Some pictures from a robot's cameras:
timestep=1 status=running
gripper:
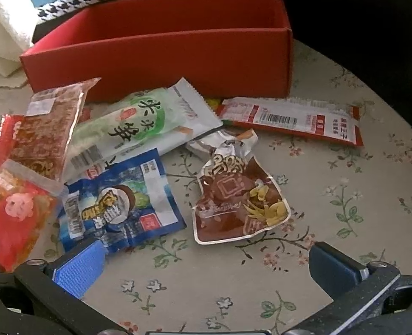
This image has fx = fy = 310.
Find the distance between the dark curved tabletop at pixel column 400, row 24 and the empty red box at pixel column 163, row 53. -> 21.0cm
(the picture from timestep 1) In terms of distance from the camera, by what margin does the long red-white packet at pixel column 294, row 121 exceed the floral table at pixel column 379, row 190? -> 3.6cm
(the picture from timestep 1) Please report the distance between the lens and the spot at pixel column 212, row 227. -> 20.2cm
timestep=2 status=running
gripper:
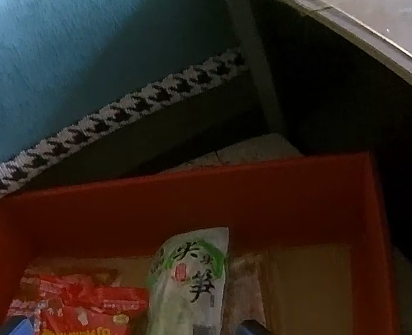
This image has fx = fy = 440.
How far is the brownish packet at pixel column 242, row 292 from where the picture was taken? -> 26.2cm
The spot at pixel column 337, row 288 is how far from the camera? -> 25.5cm
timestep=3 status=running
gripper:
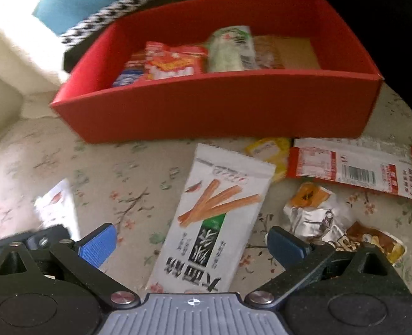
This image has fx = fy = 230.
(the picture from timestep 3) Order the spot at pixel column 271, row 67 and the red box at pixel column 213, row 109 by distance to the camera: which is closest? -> the red box at pixel column 213, row 109
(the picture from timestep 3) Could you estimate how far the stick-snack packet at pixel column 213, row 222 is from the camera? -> 16.4cm
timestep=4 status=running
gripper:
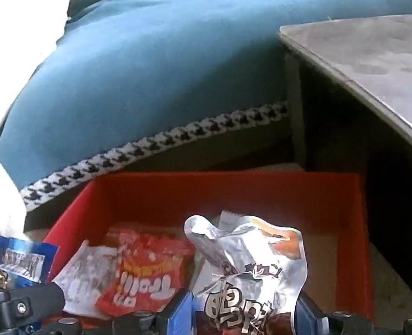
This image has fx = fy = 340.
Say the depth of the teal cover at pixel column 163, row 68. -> 34.7cm
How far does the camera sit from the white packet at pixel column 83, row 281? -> 27.8cm
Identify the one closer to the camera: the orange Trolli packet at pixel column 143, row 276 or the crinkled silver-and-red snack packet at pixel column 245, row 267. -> the crinkled silver-and-red snack packet
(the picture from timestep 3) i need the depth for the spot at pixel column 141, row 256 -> 17.9cm
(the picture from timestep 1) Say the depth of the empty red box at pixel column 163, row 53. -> 26.7cm
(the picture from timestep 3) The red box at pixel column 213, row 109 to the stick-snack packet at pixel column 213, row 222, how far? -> 8.3cm
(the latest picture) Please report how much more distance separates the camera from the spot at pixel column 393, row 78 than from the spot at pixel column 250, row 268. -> 9.6cm
